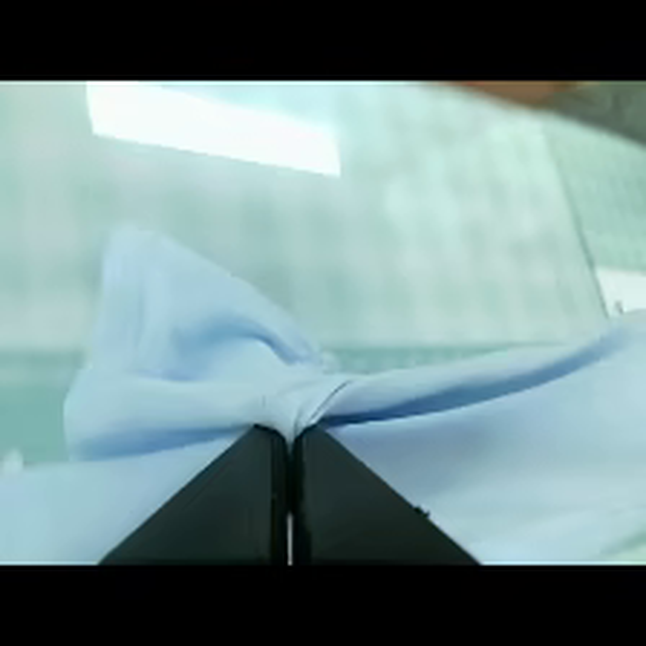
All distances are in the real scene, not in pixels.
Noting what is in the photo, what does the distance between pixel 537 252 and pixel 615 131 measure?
1.230ft

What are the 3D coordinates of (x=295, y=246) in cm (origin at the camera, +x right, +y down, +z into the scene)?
(-0.5, -8.1, 63.8)

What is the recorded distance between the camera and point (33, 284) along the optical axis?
0.48m

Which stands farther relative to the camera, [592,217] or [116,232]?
[592,217]

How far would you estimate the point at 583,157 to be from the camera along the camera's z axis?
3.278 ft

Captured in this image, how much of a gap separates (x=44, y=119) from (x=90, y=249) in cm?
11.5

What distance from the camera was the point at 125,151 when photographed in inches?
22.54

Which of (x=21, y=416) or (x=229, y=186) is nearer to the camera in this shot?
(x=21, y=416)

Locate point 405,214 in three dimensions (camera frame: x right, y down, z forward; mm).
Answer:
(111, -127, 737)

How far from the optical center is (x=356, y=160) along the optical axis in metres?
0.72

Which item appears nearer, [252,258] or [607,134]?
[252,258]

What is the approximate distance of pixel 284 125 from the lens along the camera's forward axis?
684 millimetres

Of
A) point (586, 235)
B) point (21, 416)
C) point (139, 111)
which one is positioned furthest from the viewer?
point (586, 235)

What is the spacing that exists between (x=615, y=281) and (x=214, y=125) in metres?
0.60

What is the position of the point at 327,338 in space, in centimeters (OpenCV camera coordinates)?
(2.3, 0.4, 61.8)

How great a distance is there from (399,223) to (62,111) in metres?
0.35

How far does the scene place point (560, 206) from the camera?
3.019 feet

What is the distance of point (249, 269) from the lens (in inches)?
23.54

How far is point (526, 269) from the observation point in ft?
2.72

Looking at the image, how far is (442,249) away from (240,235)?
0.25m

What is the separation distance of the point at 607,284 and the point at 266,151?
0.52 m

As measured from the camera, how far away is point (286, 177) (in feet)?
2.17

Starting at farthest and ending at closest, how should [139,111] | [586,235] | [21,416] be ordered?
[586,235]
[139,111]
[21,416]
